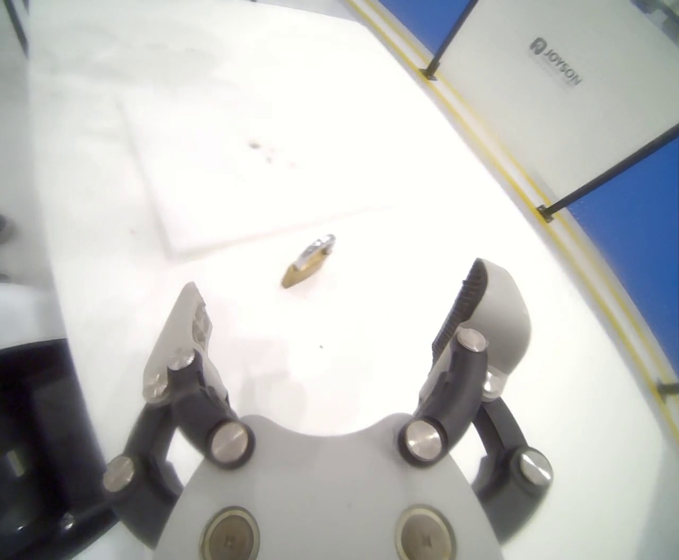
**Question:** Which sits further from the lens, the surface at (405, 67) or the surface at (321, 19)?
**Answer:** The surface at (405, 67).

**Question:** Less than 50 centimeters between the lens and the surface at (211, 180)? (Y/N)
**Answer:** Y.

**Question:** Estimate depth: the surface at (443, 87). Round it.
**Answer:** About 203 centimeters.

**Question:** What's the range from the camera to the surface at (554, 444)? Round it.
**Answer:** About 27 centimeters.

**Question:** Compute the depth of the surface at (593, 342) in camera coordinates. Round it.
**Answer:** About 37 centimeters.

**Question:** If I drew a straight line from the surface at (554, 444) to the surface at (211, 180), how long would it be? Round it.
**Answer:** About 46 centimeters.

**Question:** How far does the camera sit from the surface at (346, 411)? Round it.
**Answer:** About 20 centimeters.

